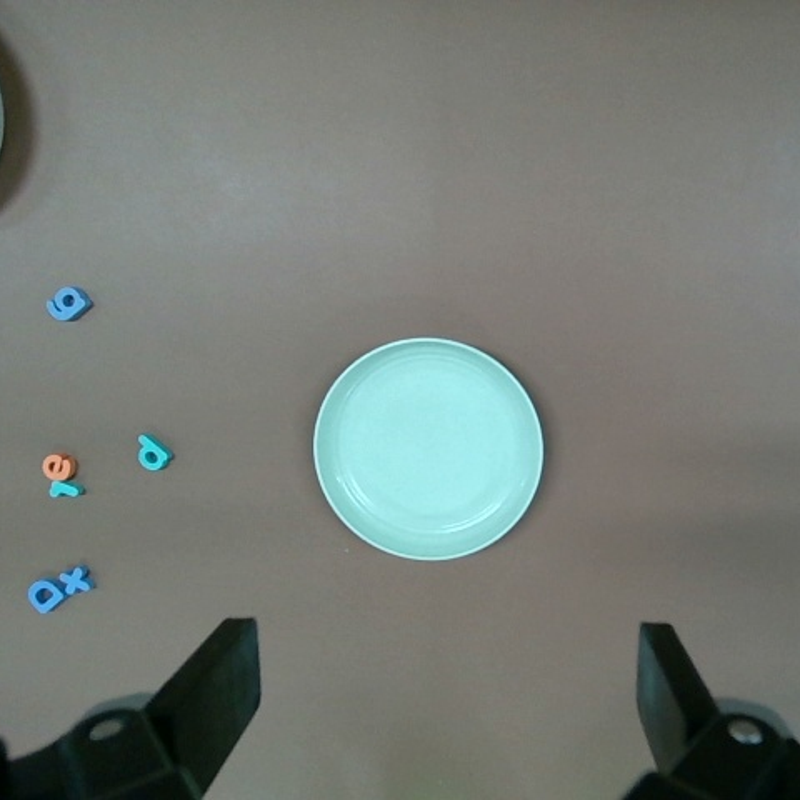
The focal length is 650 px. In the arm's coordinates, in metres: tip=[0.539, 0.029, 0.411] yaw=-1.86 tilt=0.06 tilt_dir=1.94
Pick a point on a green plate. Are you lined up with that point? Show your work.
Green plate: pixel (429, 449)
Where the gripper would land: (501, 401)
Error right in the image ≈ -0.065 m
Error up in the image ≈ -0.044 m
Image right, in the arm's axes = (cos(yaw), sin(yaw)) = (cos(-1.86), sin(-1.86)) = (-0.285, -0.958)
Image up, in the arm's axes = (-sin(yaw), cos(yaw)) = (0.958, -0.285)
Move = error right · image right + error up · image up = -0.065 · (-0.285, -0.958) + (-0.044) · (0.958, -0.285) = (-0.024, 0.075) m
Goal = tip + move = (0.539, 0.029) + (-0.024, 0.075) = (0.515, 0.104) m
Distance to move = √((-0.024)² + 0.075²) = 0.079 m
Lined up (within 0.02 m)? 0.079 ≥ 0.02, so no
